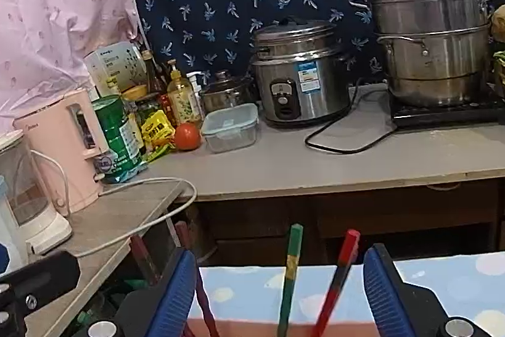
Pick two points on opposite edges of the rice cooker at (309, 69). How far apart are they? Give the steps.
True size: about 23.5 cm
Edge pixels: (255, 76), (344, 66)
Size in pixels = sqrt((344 - 255)^2 + (76 - 66)^2) = 90 px
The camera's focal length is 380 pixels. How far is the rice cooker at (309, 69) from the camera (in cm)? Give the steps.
Distance from the camera = focal length * true size / size in pixels = 380 * 23.5 / 90 = 99.2 cm
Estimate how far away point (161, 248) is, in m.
0.814
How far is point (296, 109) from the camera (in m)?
0.970
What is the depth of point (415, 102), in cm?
84.9
